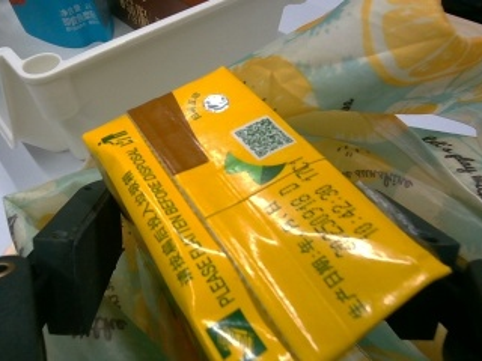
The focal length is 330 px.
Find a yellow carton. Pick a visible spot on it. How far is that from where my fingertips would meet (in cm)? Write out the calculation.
Where the fingertips would meet: pixel (222, 199), depth ≈ 11.2 cm
Yellow carton: pixel (289, 265), depth ≈ 6.0 cm
Ahead = object depth − fingertip depth = 6.0 − 11.2 = -5.2 cm
Right of the fingertips ≈ 0.8 cm
Down from the fingertips ≈ 0.9 cm
Straight-line distance = √(ahead² + right² + down²) = √((-5.2)² + 0.8² + 0.9²) = 5.3 cm
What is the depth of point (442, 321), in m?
0.07
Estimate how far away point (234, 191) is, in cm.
6.9
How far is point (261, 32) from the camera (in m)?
0.22
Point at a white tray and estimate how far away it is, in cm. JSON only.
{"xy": [51, 89], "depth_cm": 14.2}
